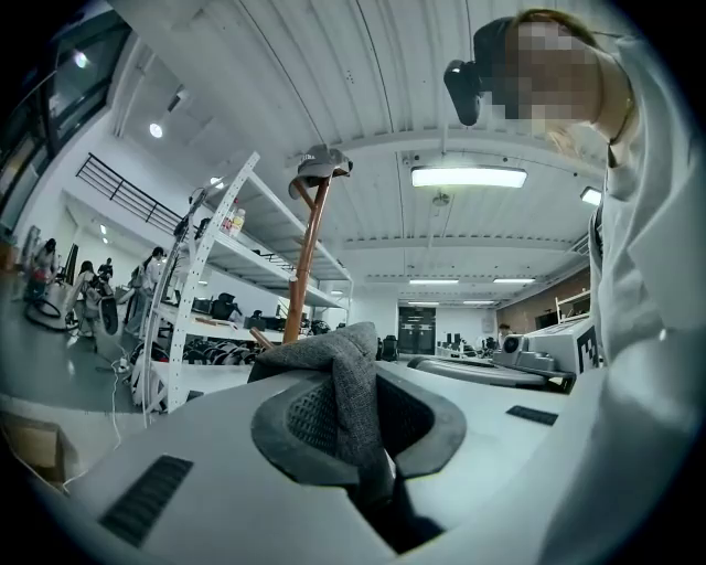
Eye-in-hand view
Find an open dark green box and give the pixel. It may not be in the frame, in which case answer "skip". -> skip
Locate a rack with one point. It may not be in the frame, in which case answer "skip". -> [307, 260]
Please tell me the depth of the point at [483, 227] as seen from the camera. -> It's 2.34 meters away.
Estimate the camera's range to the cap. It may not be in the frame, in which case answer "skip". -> Maybe 0.41 meters.
